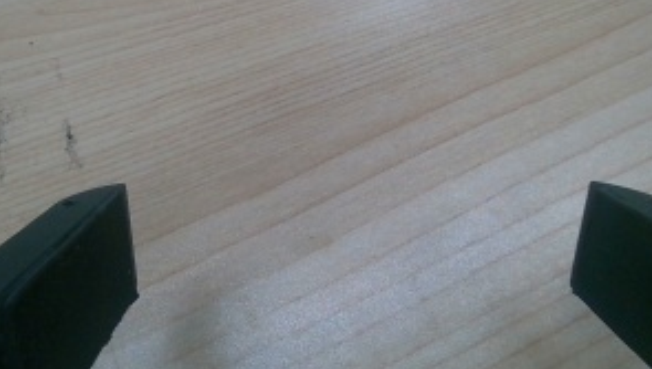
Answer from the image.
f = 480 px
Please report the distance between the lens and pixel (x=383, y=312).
Pixel (x=383, y=312) has a depth from the camera of 11.5cm.
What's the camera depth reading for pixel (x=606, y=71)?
Relative to the camera, pixel (x=606, y=71) sits at a depth of 14.7cm.
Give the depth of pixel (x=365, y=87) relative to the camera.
The range from the camera to pixel (x=365, y=87) is 14.6cm.
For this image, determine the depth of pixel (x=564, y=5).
Pixel (x=564, y=5) is at a depth of 16.0cm.
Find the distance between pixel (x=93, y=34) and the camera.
From where the picture was taken, pixel (x=93, y=34) is about 16.0cm away.
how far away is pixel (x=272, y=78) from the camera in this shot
The depth at pixel (x=272, y=78) is 14.9cm.
